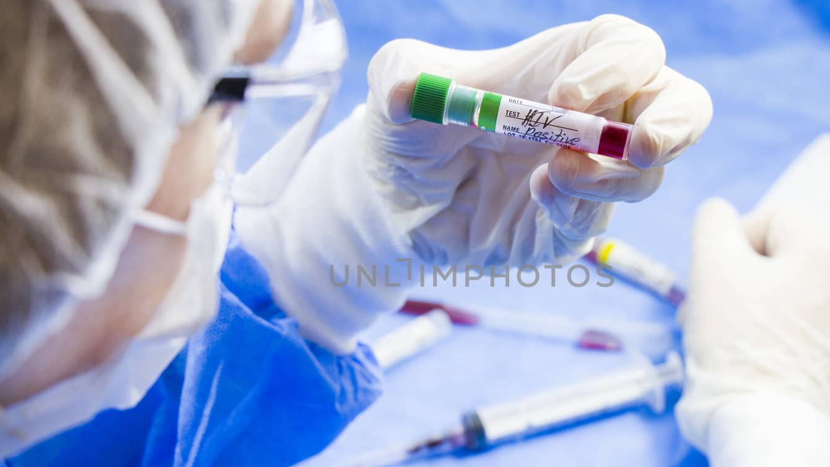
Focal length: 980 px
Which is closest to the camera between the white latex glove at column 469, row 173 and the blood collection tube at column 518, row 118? the blood collection tube
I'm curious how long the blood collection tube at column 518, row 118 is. approximately 0.071 metres
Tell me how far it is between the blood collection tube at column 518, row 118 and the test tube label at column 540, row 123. approximately 0.007 metres
